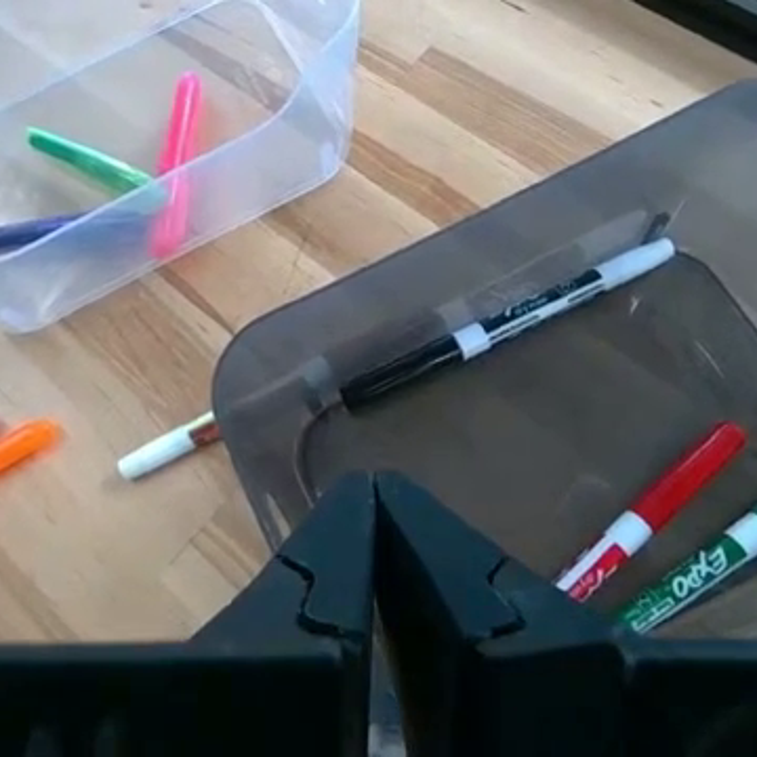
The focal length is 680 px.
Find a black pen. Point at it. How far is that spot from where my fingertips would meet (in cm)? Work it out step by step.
Where the fingertips would meet: at (374, 495), depth ≈ 10.9 cm
Black pen: at (455, 348), depth ≈ 25.1 cm
Forward = object depth − fingertip depth = 25.1 − 10.9 = 14.2 cm
Right of the fingertips ≈ 4.3 cm
Down from the fingertips ≈ -3.0 cm
Straight-line distance = √(forward² + right² + down²) = √(14.2² + 4.3² + (-3.0)²) = 15.1 cm
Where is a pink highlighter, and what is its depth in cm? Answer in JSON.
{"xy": [179, 146], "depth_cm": 30.2}
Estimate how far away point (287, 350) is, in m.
0.201
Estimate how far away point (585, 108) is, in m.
0.289
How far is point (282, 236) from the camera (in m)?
0.290
